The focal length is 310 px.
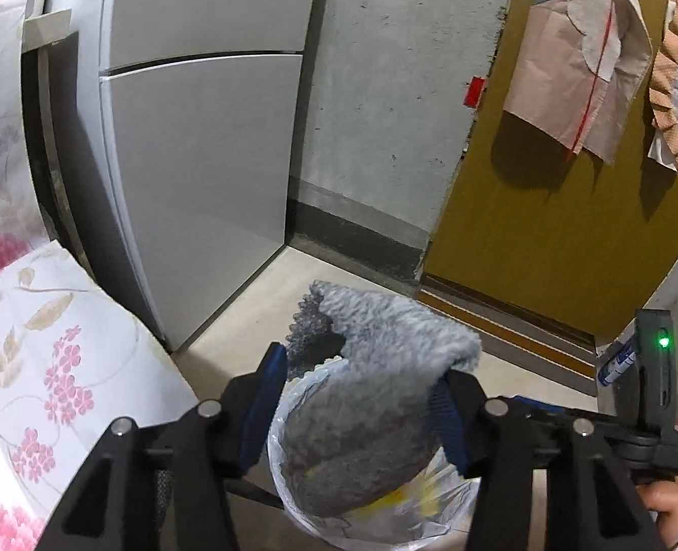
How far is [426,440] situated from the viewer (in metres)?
0.118

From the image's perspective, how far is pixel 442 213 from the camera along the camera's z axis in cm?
77.4

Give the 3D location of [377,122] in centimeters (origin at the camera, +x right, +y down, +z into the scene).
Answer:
(9.9, -40.6, 75.6)

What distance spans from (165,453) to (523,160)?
2.523 ft

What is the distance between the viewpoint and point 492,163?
2.057 feet

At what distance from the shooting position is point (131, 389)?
147 millimetres

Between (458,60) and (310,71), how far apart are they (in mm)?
400

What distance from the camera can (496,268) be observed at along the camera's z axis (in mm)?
790

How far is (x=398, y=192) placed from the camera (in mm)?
852

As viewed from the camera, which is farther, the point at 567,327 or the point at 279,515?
the point at 567,327

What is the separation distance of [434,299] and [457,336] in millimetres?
881

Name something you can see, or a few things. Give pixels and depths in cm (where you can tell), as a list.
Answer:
- floral cloth (50, 387)
- yellow door (579, 235): 62.1 cm
- fluffy grey cloth (377, 387): 11.8 cm
- grey refrigerator (200, 159): 50.5 cm
- clear plastic bag (393, 534)
- concrete wall (393, 83): 67.3 cm

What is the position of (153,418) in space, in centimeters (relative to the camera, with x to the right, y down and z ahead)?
(-10.8, 8.2, 14.3)

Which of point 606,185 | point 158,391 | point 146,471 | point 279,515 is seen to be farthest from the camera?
point 606,185

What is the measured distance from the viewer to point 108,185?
0.390 m

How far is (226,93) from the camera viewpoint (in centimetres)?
47.8

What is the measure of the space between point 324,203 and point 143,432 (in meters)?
0.944

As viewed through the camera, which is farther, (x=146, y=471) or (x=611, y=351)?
(x=611, y=351)
